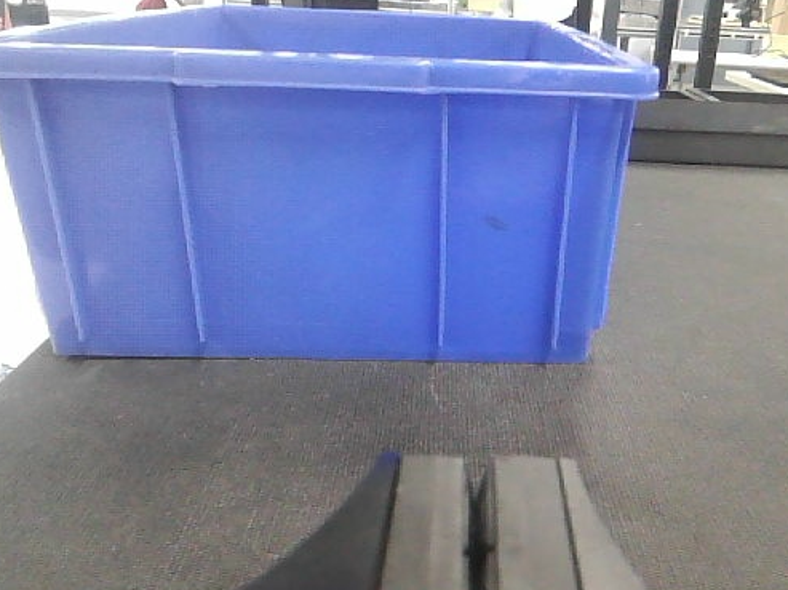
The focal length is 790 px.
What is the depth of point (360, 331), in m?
0.460
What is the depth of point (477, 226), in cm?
43.4
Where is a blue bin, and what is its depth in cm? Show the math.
Position in the image: (320, 202)
Edges: (9, 178), (622, 187)
Size in the image = √((622 − 9)² + (187 − 178)²) = 613 px
Real size ≈ 32.0 cm
Distance = focal length × real size ÷ size in the image = 790 × 32.0 ÷ 613 = 41.2 cm
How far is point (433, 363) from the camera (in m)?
0.470
